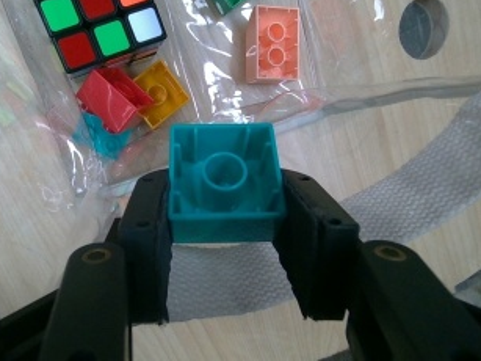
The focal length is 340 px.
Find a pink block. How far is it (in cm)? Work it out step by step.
Pixel: (273, 27)
Opposite edges: (246, 43), (298, 43)
Apparent span = 298 - 246 = 52 px
Actual span ≈ 3.5 cm
Distance from the camera = focal length × actual span / apparent span = 340 × 3.5 / 52 = 22.9 cm
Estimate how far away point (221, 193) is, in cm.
9.2
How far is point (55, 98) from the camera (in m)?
0.223
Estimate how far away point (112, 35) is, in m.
0.172
